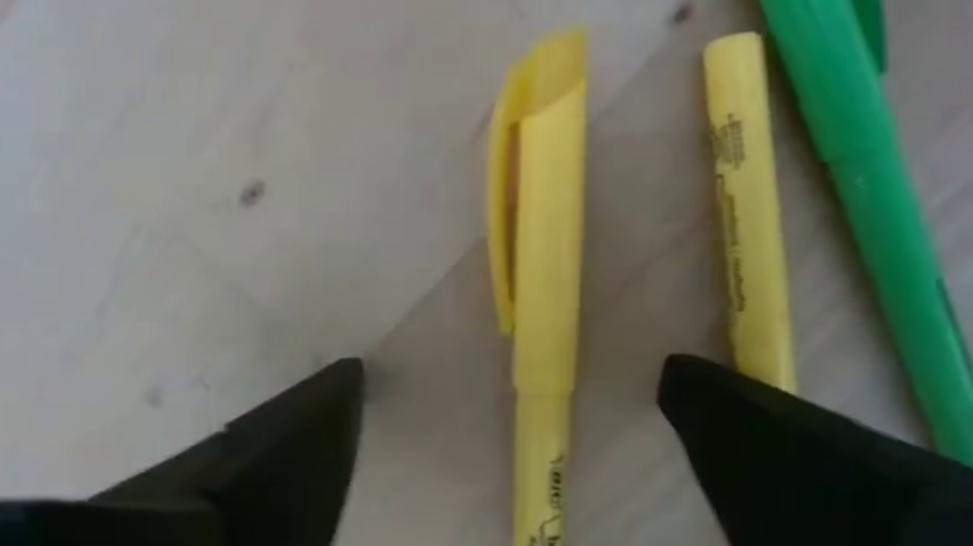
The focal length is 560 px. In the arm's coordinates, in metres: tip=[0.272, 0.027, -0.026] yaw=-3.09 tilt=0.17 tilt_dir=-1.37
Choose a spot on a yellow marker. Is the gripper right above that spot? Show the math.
Yellow marker: at (542, 336)
Where the gripper would land: (514, 375)
Offset right in the picture ≈ 0.003 m
Offset up in the picture ≈ 0.013 m
Picture right, in the arm's axes = (cos(yaw), sin(yaw)) = (cos(-3.09), sin(-3.09)) = (-0.999, -0.052)
Picture up, in the arm's axes = (-sin(yaw), cos(yaw)) = (0.052, -0.999)
Move = offset right × picture right + offset up × picture up = 0.003 × (-0.999, -0.052) + 0.013 × (0.052, -0.999) = (-0.002, -0.013) m
New position = tip + move = (0.272, 0.027) + (-0.002, -0.013) = (0.270, 0.014) m
Distance to move = √((-0.002)² + (-0.013)²) = 0.013 m
Lined up (within 0.02 m)? 0.013 < 0.02, so yes
